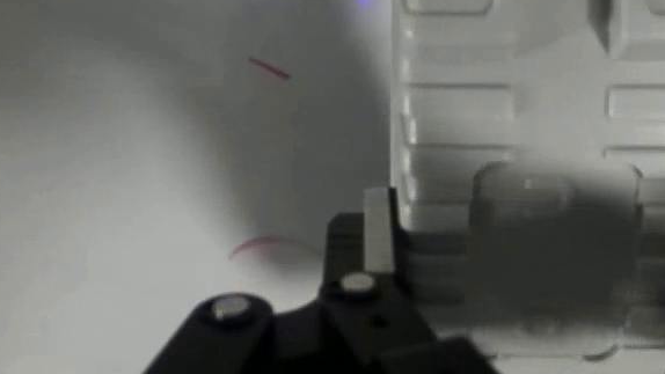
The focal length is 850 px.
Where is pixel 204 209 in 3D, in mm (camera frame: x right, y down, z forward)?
(-38, 6, 257)

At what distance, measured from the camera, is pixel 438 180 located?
0.14 m

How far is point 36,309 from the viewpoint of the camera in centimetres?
25.1

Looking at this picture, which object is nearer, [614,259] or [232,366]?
[232,366]

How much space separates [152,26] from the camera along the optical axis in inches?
9.75

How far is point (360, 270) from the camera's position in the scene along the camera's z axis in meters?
0.14

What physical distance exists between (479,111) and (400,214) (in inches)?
0.94

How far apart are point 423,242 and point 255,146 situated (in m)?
0.12

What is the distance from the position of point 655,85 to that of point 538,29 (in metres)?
0.02

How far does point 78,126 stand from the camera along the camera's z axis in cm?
25.0

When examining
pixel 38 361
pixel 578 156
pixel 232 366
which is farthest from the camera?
pixel 38 361

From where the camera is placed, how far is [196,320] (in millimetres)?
118

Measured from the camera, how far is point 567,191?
0.14m

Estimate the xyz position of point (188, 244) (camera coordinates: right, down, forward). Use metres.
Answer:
(-0.043, 0.017, 0.257)

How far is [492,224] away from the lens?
140 mm

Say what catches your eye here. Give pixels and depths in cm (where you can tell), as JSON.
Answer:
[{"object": "short red stroke", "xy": [268, 68]}, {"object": "red curve", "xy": [254, 242], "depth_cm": 25.9}]

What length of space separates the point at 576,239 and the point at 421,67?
0.04m

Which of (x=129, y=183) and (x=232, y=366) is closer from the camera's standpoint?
(x=232, y=366)
